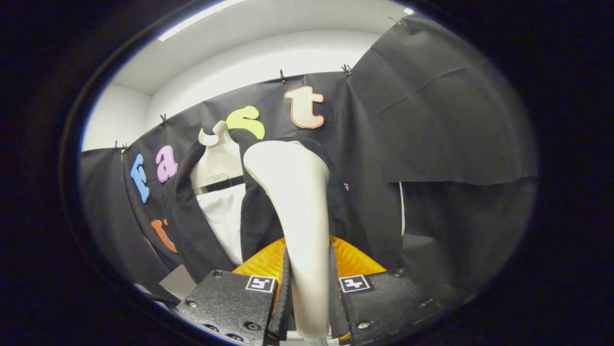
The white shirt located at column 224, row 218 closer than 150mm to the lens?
Nope.

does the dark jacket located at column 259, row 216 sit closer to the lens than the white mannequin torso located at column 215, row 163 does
Yep.

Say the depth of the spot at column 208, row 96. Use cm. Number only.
62.6

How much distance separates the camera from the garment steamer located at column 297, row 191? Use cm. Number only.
11.9

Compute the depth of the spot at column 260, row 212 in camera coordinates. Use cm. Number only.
21.2

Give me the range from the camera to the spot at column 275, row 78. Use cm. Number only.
70.6

